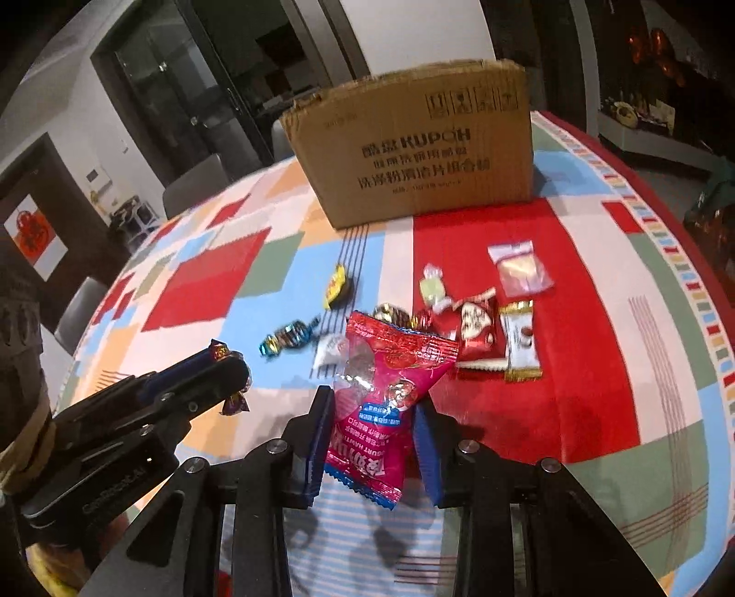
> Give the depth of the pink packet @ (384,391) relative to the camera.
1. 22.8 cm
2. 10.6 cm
2
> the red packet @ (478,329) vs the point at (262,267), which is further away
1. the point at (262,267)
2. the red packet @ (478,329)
1
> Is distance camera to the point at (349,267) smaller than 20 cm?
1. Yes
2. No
2
